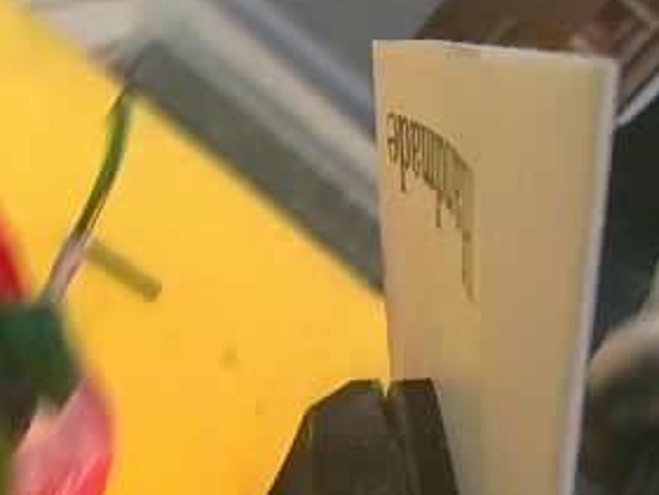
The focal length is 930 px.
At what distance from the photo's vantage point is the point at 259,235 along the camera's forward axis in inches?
17.18

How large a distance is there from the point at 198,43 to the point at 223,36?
0.01m

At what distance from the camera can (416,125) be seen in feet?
0.29

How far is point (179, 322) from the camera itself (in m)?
0.34

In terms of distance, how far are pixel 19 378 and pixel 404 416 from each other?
0.350ft

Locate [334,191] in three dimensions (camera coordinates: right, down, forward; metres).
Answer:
(0.003, -0.029, 0.505)

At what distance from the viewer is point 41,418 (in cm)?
16.5

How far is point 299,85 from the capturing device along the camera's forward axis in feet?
1.61

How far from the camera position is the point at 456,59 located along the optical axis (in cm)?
7.1

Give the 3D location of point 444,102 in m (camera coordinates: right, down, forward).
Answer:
(0.009, -0.011, 0.073)

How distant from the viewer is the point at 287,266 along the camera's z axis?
433mm

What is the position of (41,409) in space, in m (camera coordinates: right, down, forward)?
(-0.053, 0.030, 0.165)

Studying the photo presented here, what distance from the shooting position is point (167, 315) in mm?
341

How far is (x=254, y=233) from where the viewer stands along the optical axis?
1.432ft
